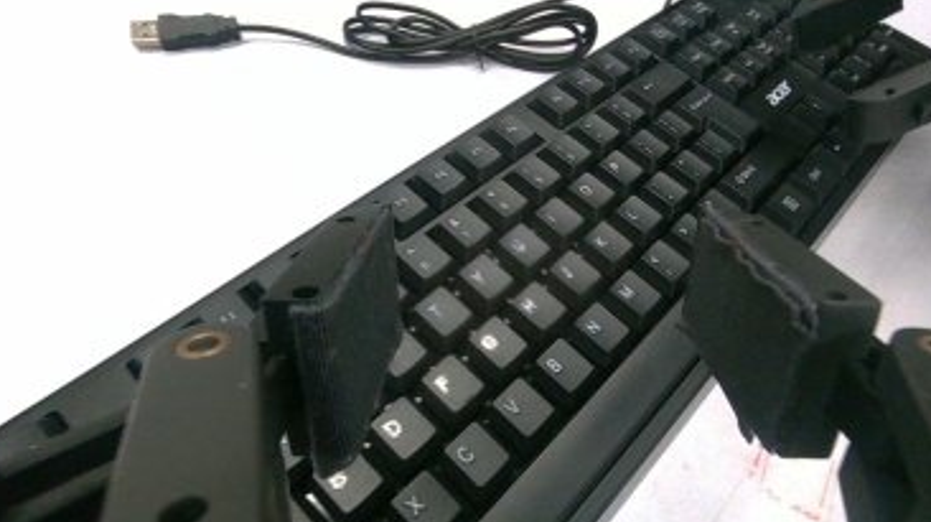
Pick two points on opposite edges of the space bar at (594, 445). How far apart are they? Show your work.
Physical size ≈ 1.6 cm
Endpoints: (568, 423), (612, 460)
Size in pixels = √((612 - 568)² + (460 - 423)²) = 57 px
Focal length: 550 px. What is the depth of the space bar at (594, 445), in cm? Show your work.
Distance from the camera = focal length × physical size / size in pixels = 550 × 1.6 / 57 = 15.4 cm
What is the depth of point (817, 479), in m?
0.178
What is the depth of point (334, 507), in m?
0.139
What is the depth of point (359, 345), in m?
0.092
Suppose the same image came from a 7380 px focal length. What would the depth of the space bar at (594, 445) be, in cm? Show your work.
Distance from the camera = focal length × physical size / size in pixels = 7380 × 1.6 / 57 = 207.2 cm
